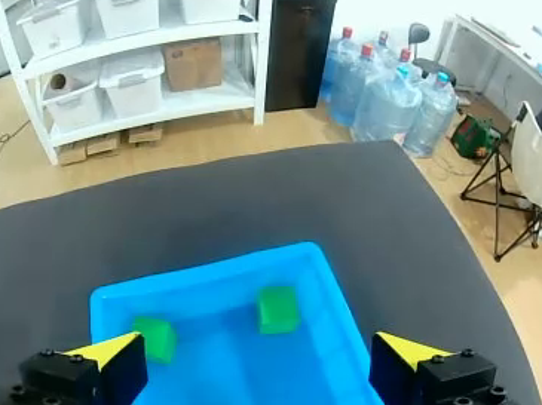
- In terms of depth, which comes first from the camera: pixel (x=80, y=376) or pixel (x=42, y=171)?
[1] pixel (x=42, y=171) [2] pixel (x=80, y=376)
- 2
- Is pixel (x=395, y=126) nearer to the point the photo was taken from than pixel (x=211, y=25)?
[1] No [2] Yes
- 1
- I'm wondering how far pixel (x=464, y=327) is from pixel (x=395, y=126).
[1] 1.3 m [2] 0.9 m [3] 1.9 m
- 1
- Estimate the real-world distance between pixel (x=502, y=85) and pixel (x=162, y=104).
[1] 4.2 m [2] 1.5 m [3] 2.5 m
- 3
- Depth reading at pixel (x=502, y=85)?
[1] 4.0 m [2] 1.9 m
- 2
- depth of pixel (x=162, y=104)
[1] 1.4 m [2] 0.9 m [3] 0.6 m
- 1
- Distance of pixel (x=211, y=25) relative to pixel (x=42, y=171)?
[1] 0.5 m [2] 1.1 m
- 2
